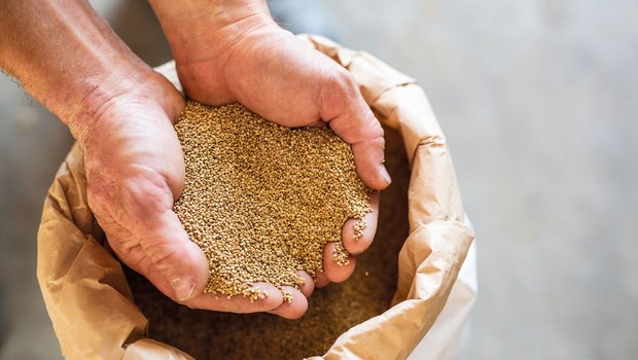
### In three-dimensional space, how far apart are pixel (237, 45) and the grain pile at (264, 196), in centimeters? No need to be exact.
About 9 centimetres

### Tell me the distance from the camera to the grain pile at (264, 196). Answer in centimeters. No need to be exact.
About 51 centimetres

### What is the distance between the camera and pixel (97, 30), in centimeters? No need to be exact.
About 52 centimetres

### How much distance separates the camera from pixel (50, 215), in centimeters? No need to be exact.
About 51 centimetres

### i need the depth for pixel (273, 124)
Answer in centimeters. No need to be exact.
About 53 centimetres

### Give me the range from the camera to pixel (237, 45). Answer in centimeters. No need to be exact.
About 53 centimetres

